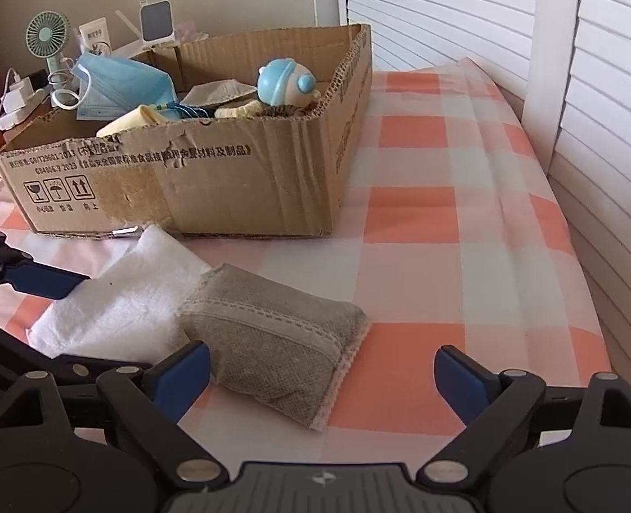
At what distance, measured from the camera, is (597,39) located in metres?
0.23

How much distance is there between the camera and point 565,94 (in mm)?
292

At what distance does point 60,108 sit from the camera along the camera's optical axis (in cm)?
30.9

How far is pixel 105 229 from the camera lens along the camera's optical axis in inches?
10.66

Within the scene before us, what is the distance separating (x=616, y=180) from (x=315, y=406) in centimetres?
28.1

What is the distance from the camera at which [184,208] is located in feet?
0.80

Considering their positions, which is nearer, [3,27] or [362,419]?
[362,419]

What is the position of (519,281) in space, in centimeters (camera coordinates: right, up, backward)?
(10.9, -1.4, -20.5)

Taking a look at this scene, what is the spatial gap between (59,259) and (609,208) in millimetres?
429

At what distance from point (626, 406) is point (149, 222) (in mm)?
263

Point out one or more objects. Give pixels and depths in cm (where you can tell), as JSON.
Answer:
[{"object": "grey stitched pouch", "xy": [276, 344]}, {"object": "bedside fan", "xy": [48, 35], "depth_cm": 65.8}]

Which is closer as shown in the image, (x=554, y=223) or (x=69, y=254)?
(x=554, y=223)

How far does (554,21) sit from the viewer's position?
0.27 metres

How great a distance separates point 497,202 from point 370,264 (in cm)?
10.1

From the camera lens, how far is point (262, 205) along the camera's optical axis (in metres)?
0.23

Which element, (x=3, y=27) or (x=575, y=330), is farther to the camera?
(x=3, y=27)

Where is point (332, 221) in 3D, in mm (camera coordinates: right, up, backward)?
(10, 20, -237)

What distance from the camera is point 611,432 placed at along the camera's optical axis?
58mm
